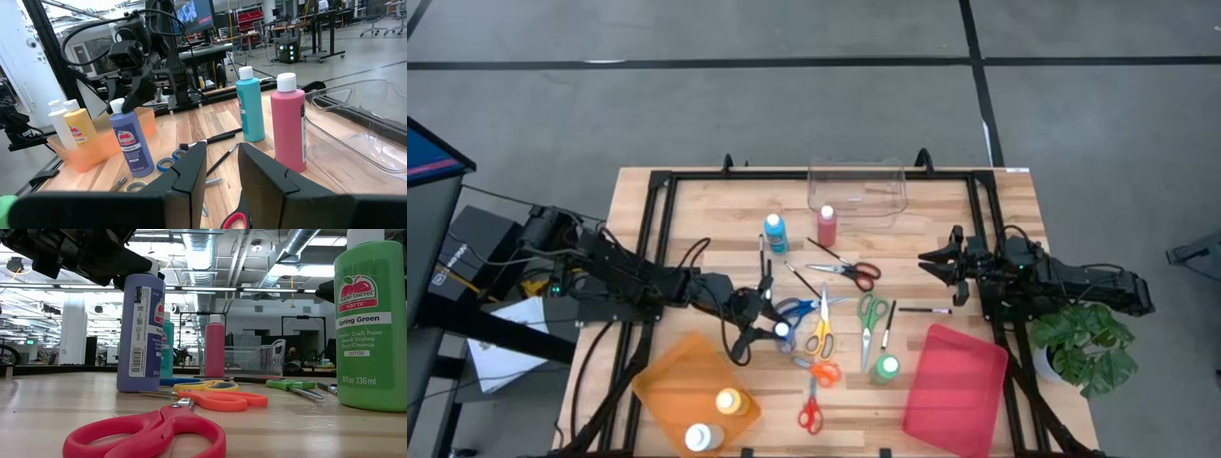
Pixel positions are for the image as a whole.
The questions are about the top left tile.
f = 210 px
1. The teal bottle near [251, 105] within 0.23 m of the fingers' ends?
No.
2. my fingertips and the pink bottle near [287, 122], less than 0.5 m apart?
Yes.
